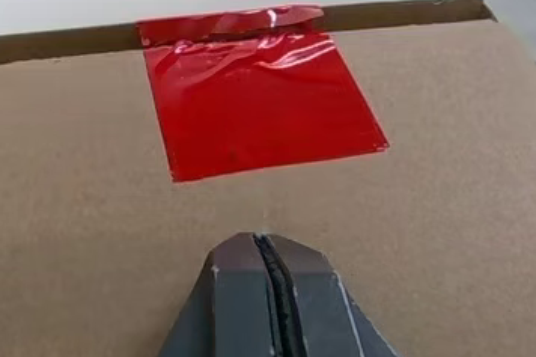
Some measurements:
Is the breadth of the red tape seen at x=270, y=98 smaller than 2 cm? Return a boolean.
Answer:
false
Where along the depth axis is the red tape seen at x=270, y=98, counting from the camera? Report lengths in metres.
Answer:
Estimated at 0.126 m.
